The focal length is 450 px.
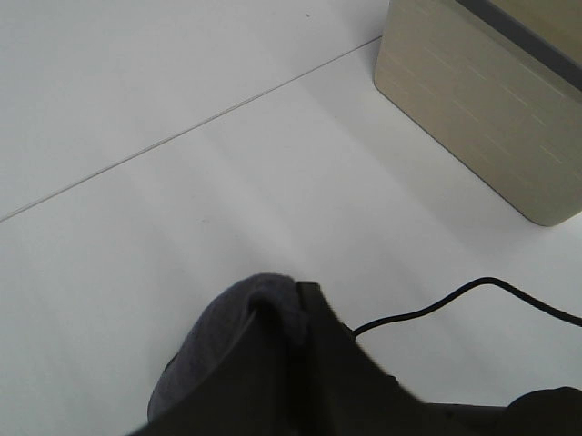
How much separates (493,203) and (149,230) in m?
0.42

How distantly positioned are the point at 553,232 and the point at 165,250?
46.0 centimetres

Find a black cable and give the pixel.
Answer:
[455, 294]

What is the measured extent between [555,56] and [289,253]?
31.9cm

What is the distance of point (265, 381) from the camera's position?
7.3cm

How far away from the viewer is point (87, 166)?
1.816 ft

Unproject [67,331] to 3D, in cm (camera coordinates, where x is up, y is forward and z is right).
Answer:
(-13.6, 45.9, -22.5)

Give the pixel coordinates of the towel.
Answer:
(241, 322)

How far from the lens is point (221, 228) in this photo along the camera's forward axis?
52.4cm

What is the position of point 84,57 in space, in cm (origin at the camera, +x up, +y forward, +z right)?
(19.8, 63.7, -28.9)

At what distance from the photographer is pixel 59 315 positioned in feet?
1.53

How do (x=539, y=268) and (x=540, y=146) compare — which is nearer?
(x=540, y=146)

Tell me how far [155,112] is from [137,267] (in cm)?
21.8

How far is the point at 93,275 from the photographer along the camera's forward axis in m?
0.49

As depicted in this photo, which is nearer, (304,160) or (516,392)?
(516,392)

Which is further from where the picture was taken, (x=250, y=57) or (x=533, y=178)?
(x=250, y=57)

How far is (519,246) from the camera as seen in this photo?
0.53m

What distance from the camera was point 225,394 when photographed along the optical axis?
69 mm

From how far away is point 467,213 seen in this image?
55.1cm
